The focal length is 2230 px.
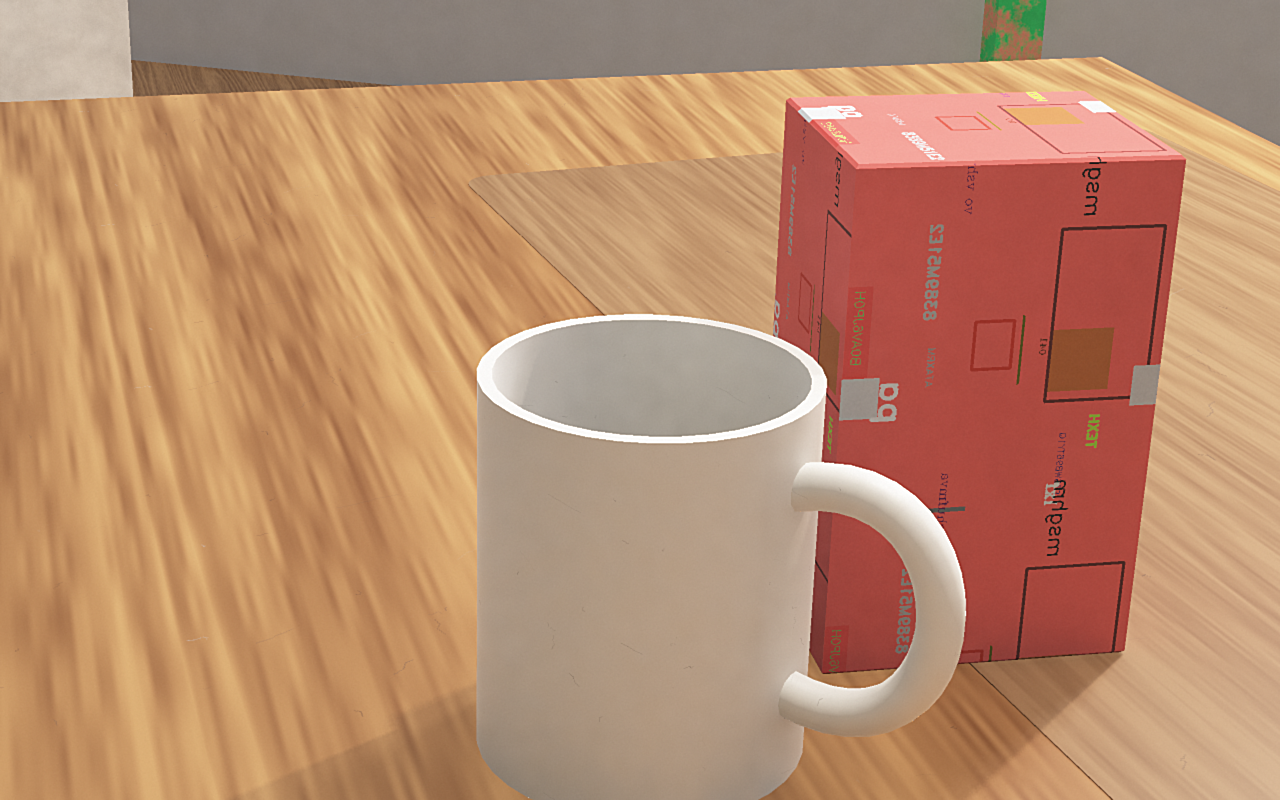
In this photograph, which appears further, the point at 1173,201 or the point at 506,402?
the point at 1173,201

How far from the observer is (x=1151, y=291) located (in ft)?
1.627

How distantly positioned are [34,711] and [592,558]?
0.464 feet

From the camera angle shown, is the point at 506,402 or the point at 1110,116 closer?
the point at 506,402

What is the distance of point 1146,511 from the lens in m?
0.607

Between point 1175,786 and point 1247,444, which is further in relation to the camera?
point 1247,444

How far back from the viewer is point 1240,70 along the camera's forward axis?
381.5 cm

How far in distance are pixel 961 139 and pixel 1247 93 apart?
3505 mm

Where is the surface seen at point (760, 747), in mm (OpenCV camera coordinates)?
(25, 72, 462)

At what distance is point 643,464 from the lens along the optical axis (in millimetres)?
428

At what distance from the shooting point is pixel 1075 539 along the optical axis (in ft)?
1.694

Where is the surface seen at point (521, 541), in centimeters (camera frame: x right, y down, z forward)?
(-2.4, 2.8, 44.5)

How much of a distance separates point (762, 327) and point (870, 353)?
0.246m

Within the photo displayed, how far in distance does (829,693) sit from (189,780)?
13.5 centimetres

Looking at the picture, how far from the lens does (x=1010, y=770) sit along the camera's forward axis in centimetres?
48.1

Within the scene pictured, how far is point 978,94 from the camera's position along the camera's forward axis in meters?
0.530

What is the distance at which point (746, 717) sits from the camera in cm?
45.6

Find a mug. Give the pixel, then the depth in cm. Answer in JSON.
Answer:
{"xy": [673, 563], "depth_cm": 43.6}
